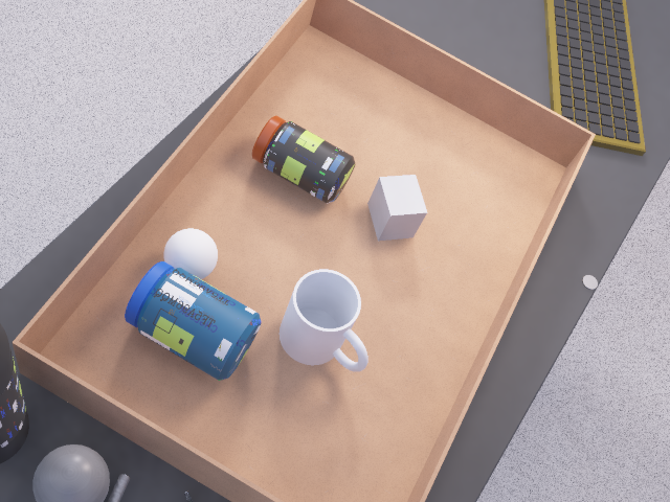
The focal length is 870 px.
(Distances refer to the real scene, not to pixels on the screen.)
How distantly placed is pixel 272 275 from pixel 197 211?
0.115 meters

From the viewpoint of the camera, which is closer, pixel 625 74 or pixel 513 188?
pixel 513 188

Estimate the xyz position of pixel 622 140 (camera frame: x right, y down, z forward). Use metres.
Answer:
(0.388, -0.149, 1.174)

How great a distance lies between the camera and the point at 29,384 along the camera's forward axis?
2.807ft

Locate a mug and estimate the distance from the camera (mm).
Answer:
(324, 310), 955 mm

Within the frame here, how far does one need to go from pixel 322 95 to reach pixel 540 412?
101.3 centimetres

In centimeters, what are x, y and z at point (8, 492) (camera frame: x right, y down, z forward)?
(-30.1, 22.3, 80.2)

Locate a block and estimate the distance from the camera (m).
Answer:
(397, 207), 0.982 m

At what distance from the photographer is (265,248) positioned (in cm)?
98.5

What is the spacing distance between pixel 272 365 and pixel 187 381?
0.295 ft

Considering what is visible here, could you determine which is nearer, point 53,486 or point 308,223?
point 53,486

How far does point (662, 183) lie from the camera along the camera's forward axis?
2245 mm

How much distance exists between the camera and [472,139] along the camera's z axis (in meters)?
1.132

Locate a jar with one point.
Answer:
[193, 319]

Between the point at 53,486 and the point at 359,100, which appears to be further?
the point at 359,100

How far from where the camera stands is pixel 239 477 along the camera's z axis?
2.555 feet

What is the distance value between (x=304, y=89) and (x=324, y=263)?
25.3cm

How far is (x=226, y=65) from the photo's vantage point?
213.1 centimetres

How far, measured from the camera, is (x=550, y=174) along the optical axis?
113.1 cm

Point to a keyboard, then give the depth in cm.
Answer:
(595,71), 122.9 cm

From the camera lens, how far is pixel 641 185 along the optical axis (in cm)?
115.9
